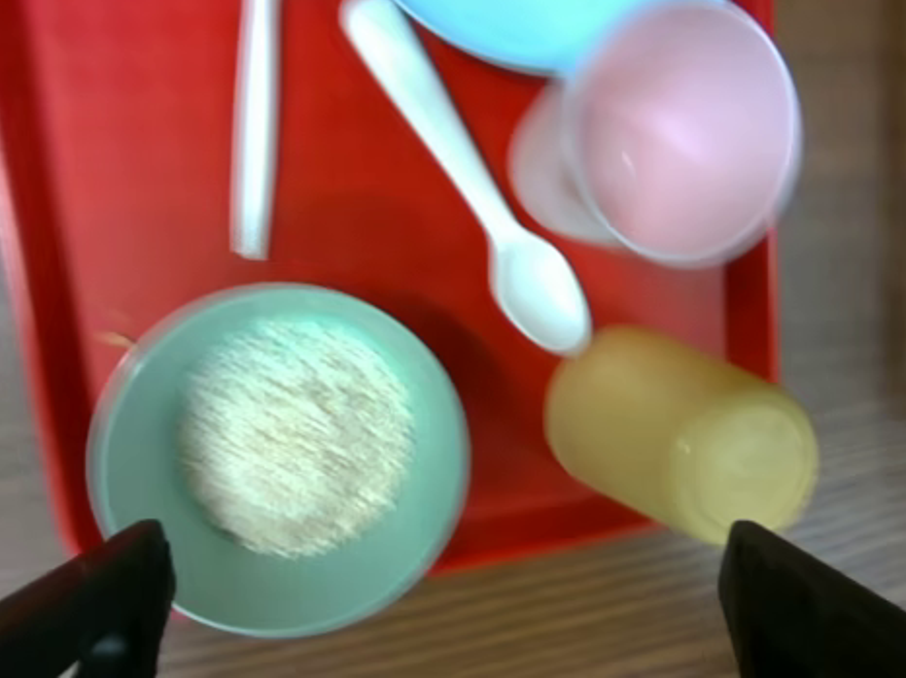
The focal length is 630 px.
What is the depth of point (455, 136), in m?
0.24
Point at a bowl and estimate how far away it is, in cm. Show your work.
Position in the image: (253, 593)
Endpoints: (153, 330), (409, 586)
Size in pixels = sqrt((409 - 153)^2 + (586 - 330)^2) = 362 px
Physical size: about 12.0 cm
Distance = focal length * physical size / size in pixels = 630 * 12.0 / 362 = 20.9 cm
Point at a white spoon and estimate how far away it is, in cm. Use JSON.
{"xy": [535, 286], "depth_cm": 25.9}
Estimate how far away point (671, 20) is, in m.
0.18
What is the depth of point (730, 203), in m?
0.19
